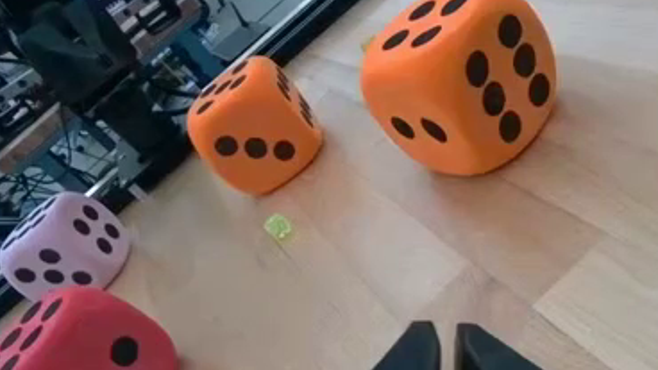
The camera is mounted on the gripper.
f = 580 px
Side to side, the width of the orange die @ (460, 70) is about 0.10 m.
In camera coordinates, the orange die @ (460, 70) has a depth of 0.28 m.
